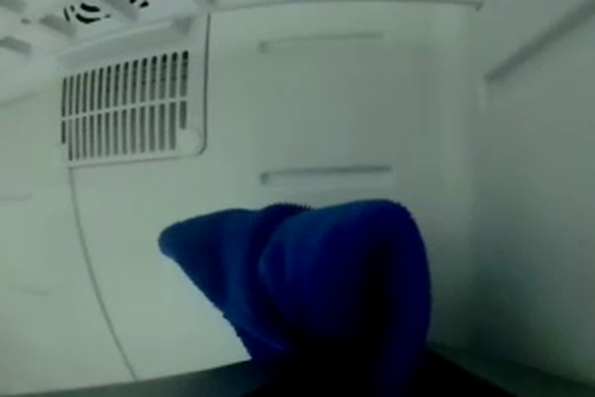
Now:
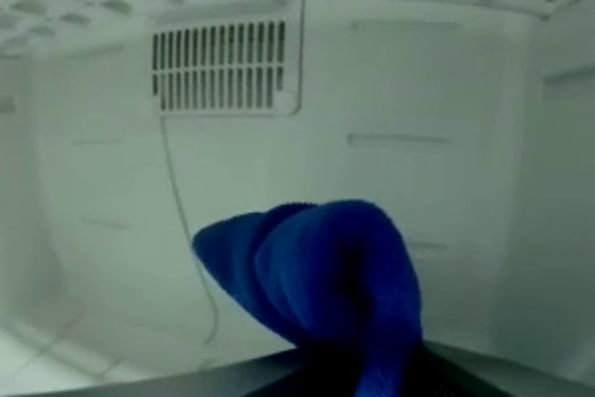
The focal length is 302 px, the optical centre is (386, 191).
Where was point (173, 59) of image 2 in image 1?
[80, 103]
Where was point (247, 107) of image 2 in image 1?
[151, 150]
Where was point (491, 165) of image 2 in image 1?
[438, 192]
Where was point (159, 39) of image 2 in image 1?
[67, 82]
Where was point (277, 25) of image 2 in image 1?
[180, 55]
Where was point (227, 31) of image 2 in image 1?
[130, 66]
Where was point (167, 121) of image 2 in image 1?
[75, 172]
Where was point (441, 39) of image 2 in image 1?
[361, 49]
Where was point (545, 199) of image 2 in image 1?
[508, 225]
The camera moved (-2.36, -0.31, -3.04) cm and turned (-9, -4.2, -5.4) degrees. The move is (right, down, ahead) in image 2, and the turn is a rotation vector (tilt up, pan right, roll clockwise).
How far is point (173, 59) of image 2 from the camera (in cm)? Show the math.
In image 1: (80, 103)
Lens distortion: too large to triangulate
Estimated depth ≈ 14.9 cm
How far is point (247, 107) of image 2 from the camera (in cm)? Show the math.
In image 1: (151, 150)
Lens distortion: too large to triangulate
Estimated depth ≈ 15.6 cm
